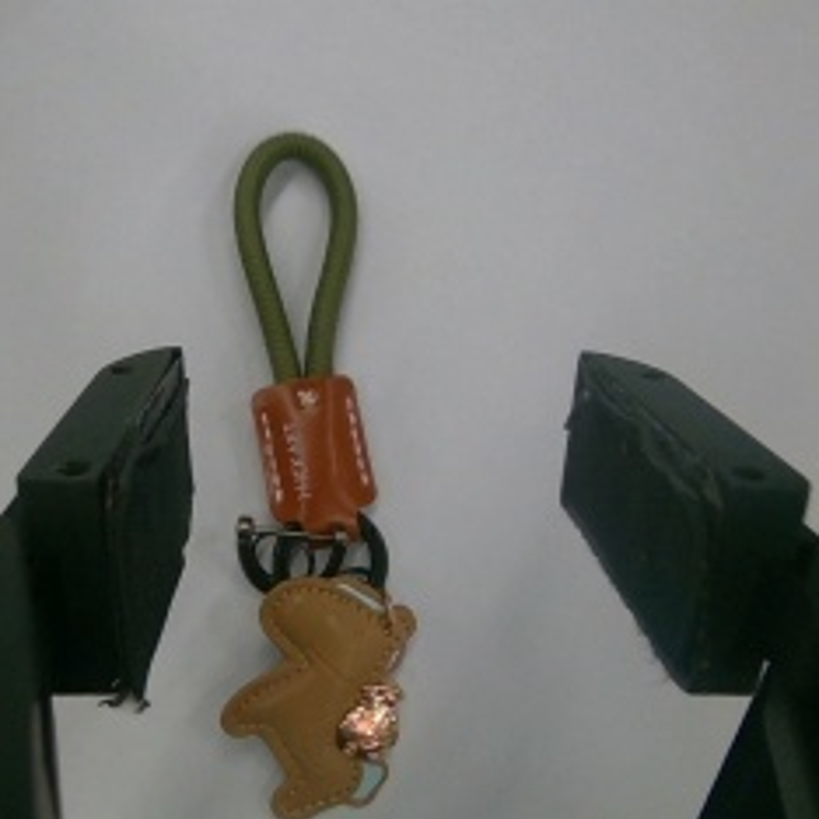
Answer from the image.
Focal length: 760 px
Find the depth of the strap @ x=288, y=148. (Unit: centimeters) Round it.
20 centimeters
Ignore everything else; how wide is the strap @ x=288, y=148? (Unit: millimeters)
28 millimeters
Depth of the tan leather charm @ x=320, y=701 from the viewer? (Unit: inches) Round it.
7 inches
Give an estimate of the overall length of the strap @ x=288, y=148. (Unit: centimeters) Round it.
6 centimeters
